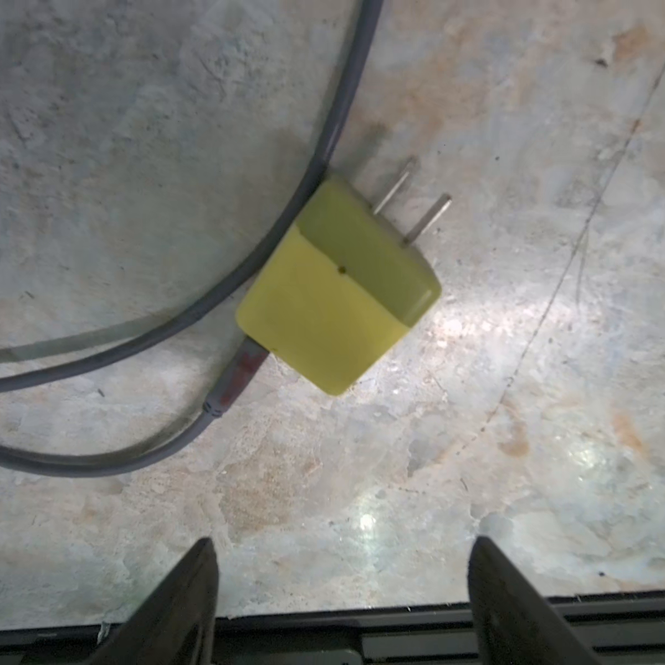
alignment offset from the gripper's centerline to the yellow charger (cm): 0.1 right, then 5.6 up
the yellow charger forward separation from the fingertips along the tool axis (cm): 2.9
